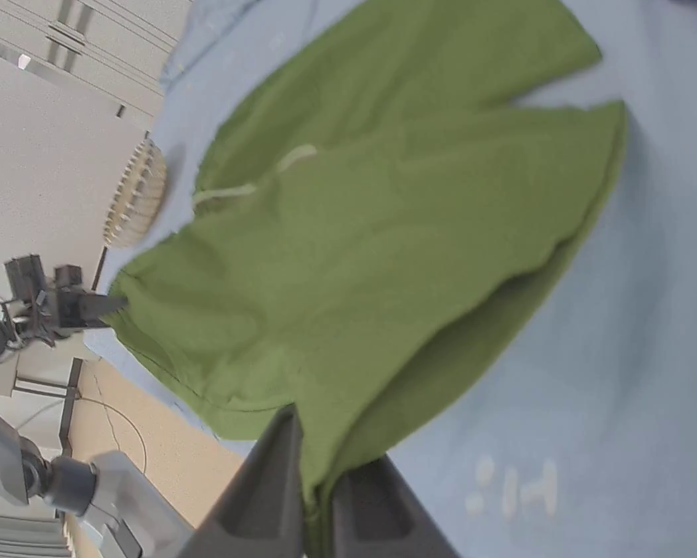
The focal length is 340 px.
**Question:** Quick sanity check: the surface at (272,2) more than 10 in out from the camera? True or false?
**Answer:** True

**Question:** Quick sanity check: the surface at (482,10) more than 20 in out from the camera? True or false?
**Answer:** False

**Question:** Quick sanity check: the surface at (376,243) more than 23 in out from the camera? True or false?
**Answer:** False

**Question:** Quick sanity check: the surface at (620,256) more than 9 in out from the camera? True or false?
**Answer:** False

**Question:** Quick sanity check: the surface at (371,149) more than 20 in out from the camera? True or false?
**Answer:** False

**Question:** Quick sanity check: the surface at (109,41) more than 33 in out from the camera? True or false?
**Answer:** True

